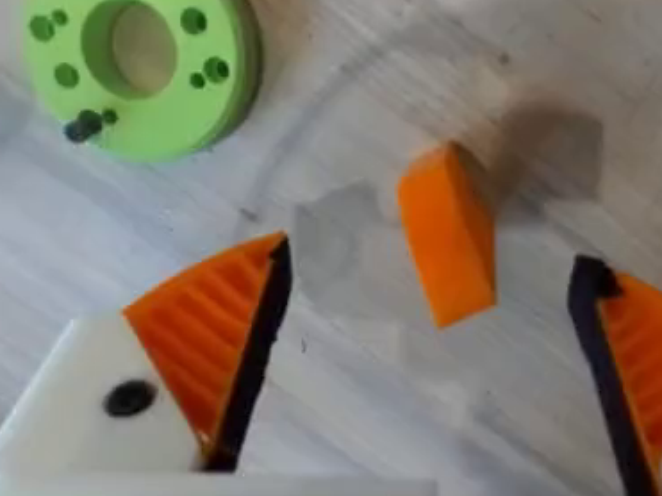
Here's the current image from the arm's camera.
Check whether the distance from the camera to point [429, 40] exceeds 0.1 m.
Yes
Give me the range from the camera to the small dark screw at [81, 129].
The camera is 26.2 cm from the small dark screw at [81, 129].
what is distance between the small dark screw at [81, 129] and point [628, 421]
21.7 cm
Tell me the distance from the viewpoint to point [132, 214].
Roughly 30.3 cm from the viewpoint.
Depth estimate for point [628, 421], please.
About 14.9 cm.
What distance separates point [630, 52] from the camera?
Estimated at 23.4 cm.
